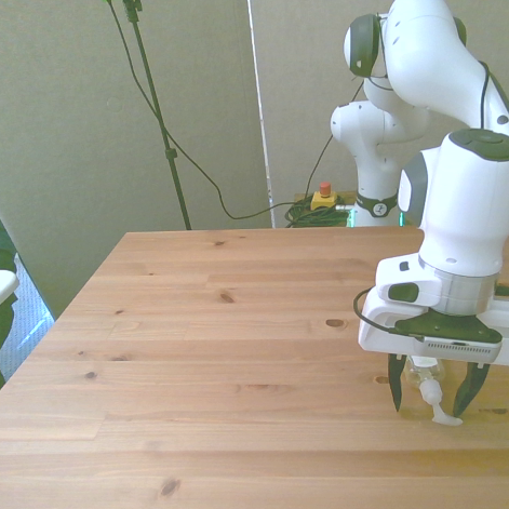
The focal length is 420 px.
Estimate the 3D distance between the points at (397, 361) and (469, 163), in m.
0.252
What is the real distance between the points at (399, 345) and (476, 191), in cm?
20.2
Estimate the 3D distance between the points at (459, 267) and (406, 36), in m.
0.355
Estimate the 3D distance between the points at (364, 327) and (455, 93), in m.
0.348
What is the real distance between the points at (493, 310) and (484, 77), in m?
0.318
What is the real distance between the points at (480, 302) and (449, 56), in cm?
33.9
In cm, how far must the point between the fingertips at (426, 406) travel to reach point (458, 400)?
4.2
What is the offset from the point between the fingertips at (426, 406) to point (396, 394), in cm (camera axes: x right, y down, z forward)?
-4.2, -2.0, -1.5
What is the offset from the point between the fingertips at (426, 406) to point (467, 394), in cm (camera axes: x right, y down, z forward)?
4.3, -2.5, -3.0
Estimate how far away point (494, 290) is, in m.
0.444
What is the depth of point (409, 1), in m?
0.614
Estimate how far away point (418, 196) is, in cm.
45.8
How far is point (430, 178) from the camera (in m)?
0.443
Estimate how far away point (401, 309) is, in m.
0.472
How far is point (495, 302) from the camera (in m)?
0.472
